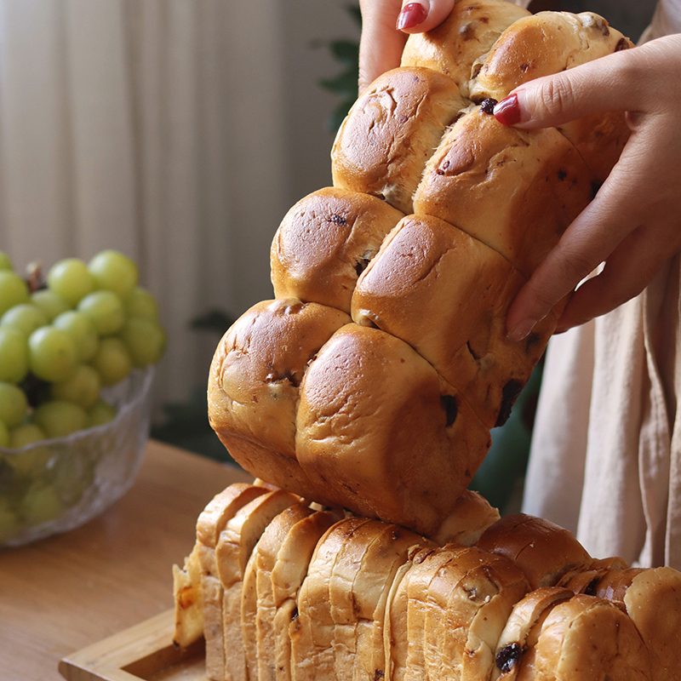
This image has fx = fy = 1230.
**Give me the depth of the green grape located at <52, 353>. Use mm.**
I'd estimate 599 mm.

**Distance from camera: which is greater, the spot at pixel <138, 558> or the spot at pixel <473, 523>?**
The spot at pixel <138, 558> is further.

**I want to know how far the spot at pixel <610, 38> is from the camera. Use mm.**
Close to 445 mm.

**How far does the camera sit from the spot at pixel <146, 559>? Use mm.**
Roughly 604 mm from the viewpoint.

